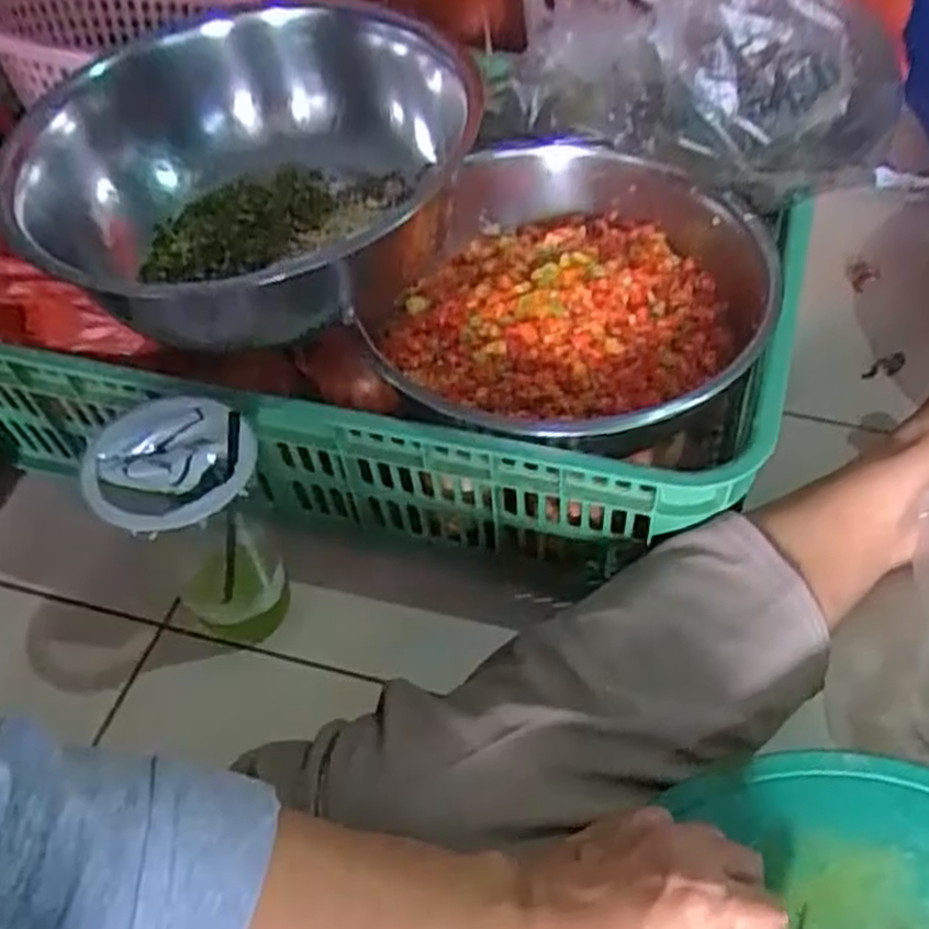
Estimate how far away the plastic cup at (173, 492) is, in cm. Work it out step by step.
Edge pixels: (107, 425), (286, 616)
Actual size ~ 15.3 cm
Size in pixels = sqrt((286 - 107)**2 + (616 - 425)**2) = 262 px
Focal length ~ 870 px
Depth = focal length * actual size / size in pixels = 870 * 15.3 / 262 = 50.8 cm
